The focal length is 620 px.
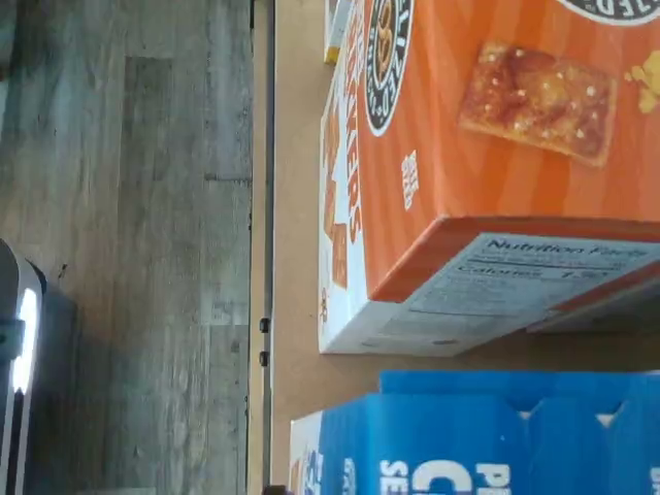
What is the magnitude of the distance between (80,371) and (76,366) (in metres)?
0.010

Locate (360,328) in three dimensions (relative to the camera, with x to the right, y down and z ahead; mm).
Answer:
(9, 28, 254)

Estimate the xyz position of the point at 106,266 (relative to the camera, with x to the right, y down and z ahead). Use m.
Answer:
(-0.383, 0.013, 1.030)

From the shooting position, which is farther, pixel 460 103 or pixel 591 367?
pixel 591 367

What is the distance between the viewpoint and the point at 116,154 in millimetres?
1089

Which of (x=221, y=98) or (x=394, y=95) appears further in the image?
(x=221, y=98)

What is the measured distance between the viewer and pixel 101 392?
0.973 meters

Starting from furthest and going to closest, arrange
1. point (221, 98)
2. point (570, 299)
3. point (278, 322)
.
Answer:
1. point (221, 98)
2. point (278, 322)
3. point (570, 299)

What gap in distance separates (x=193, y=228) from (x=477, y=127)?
0.980 meters

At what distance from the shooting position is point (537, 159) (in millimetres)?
133

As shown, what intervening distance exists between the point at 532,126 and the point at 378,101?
0.065 m

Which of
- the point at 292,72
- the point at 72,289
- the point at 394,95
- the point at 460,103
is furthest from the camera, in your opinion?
the point at 72,289

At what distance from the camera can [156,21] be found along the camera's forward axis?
1.182 m

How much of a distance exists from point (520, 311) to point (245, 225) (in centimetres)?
91.0

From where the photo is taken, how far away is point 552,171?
132 mm

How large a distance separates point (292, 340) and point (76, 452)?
0.759 meters

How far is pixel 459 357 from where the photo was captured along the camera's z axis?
33.1 cm

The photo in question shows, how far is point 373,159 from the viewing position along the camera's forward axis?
0.637 feet

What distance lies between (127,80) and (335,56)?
2.878 feet

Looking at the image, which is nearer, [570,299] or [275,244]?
[570,299]

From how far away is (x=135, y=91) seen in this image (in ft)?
3.711

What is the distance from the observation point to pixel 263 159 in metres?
1.071

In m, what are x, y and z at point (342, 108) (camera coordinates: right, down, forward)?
(0.002, -0.063, 0.261)
